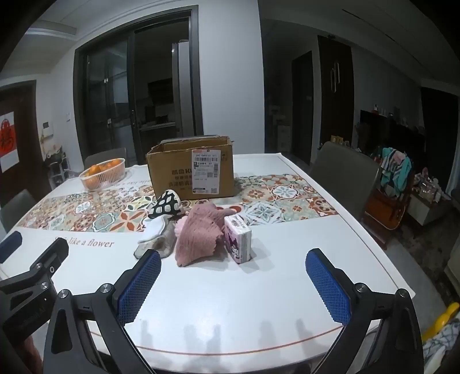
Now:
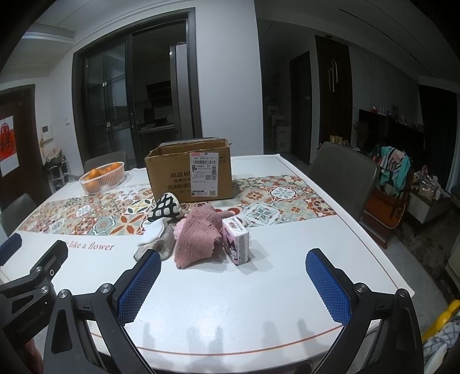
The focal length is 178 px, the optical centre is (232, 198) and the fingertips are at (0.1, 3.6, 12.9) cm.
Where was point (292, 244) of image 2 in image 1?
[293, 244]
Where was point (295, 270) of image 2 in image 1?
[295, 270]
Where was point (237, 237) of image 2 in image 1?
[240, 235]
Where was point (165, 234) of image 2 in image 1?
[166, 232]
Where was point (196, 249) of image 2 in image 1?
[197, 247]
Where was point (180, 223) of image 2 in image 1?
[182, 220]
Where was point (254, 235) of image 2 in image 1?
[256, 234]
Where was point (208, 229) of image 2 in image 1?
[210, 227]
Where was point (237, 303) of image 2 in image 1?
[238, 302]
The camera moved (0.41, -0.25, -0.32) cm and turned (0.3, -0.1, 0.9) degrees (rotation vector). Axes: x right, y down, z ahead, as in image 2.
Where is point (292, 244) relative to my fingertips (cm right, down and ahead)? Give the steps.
Match in image 1: (293, 244)
Lens distortion: small
Without the rotation = (293, 244) rotated by (-0.3, 0.1, -0.9) degrees = (294, 244)
Shift in x = 294 - 292 = 2 px, too small to triangulate
Depth by eye: about 33.1 cm
Right of the camera: about 11.9 cm
Down from the camera: about 9.3 cm
From the fingertips = (right, down, depth) - fingertips = (11.9, 9.3, 33.1) - (0.1, 3.6, 12.9) = (11.8, 5.7, 20.2) cm
Is that point where the fingertips would close? no
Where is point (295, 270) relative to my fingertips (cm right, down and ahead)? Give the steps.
Match in image 1: (295, 270)
Lens distortion: too large to triangulate
Depth by eye: about 27.4 cm
Right of the camera: about 10.8 cm
Down from the camera: about 12.4 cm
From the fingertips = (right, down, depth) - fingertips = (10.8, 12.4, 27.4) - (0.1, 3.6, 12.9) = (10.7, 8.8, 14.5) cm
Is that point where the fingertips would close? no
